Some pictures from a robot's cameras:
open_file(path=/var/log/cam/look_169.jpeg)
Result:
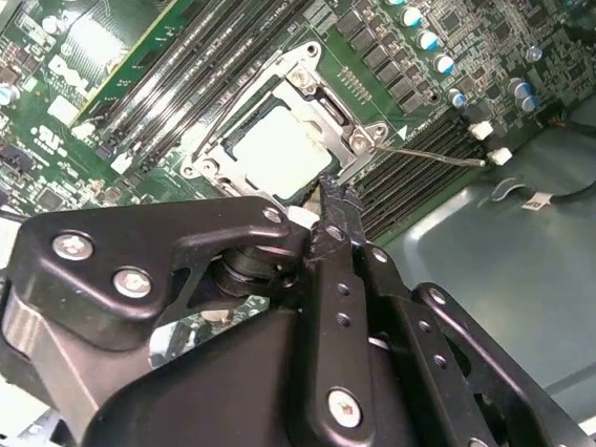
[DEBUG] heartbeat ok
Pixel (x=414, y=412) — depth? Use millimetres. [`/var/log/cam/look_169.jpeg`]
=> About 75 millimetres
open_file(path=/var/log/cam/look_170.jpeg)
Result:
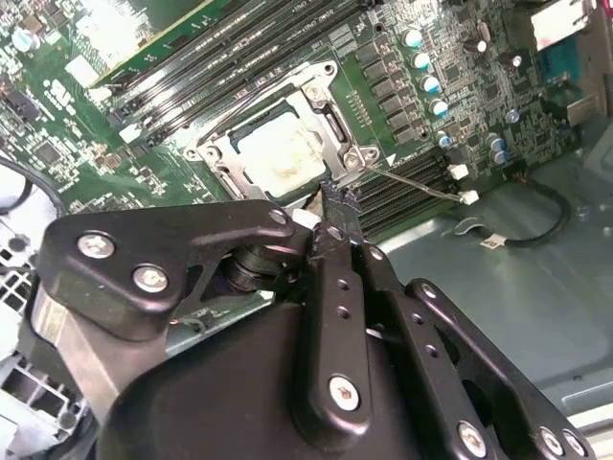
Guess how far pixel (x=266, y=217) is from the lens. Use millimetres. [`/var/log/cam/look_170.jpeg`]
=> About 110 millimetres
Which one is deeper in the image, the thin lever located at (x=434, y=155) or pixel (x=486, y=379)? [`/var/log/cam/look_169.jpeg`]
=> The thin lever located at (x=434, y=155)
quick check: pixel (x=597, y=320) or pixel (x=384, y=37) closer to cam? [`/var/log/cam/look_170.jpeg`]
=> Pixel (x=597, y=320)
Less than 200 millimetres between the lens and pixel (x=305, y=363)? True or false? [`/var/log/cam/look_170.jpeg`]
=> True
